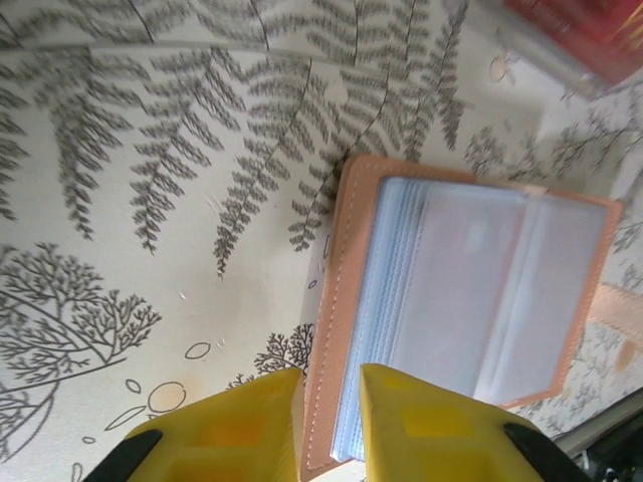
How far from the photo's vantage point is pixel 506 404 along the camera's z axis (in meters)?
0.180

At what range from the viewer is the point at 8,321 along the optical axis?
0.076 meters

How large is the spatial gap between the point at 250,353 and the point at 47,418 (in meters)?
0.047

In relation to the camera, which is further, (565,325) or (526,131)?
(565,325)

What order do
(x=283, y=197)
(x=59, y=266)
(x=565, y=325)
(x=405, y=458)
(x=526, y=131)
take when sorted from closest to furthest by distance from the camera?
1. (x=405, y=458)
2. (x=59, y=266)
3. (x=283, y=197)
4. (x=526, y=131)
5. (x=565, y=325)

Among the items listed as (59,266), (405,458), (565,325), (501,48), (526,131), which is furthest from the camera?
(565,325)

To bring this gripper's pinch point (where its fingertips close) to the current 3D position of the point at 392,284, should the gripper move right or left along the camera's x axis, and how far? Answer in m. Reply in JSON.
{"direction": "right", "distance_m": 0.018}

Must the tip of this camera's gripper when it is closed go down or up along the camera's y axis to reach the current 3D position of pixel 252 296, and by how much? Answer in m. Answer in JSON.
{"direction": "up", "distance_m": 0.020}

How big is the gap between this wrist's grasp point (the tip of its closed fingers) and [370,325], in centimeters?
2.7

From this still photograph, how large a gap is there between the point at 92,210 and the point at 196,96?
32mm

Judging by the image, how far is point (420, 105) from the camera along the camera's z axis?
0.390 feet

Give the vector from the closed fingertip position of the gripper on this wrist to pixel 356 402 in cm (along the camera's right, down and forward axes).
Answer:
(0.8, 1.7, 3.0)

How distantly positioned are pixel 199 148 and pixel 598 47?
143 mm

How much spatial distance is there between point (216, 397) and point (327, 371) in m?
0.049

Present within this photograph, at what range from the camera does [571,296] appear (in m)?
0.185

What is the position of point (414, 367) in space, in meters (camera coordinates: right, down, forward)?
(0.030, 0.042, 0.129)

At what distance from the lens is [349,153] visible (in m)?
0.109

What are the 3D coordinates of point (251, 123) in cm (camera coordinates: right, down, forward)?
(-1.7, -2.8, 9.2)

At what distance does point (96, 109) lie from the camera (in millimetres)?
74

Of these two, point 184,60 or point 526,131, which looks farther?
point 526,131

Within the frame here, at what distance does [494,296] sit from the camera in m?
0.147

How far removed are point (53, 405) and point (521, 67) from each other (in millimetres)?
173

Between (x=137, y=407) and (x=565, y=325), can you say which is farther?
(x=565, y=325)

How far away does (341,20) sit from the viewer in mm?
97

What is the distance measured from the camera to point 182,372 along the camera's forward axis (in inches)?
3.90

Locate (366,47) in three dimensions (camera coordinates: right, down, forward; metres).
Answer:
(0.011, -0.051, 0.103)
